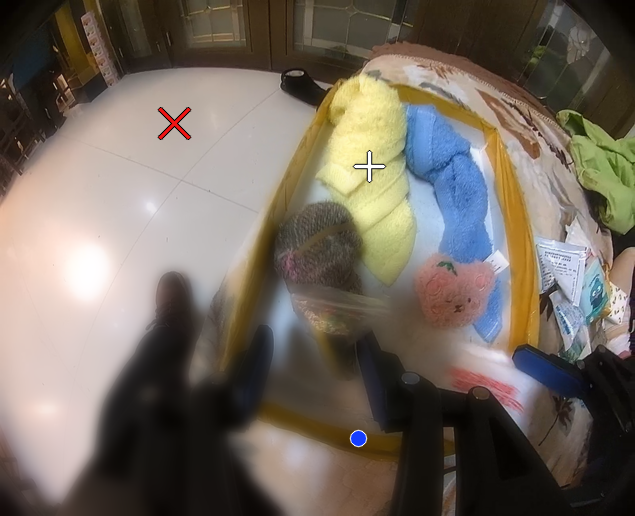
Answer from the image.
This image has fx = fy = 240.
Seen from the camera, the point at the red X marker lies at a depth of 80.2 cm.
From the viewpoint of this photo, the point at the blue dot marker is 10.8 cm away.
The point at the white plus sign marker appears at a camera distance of 15.7 cm.
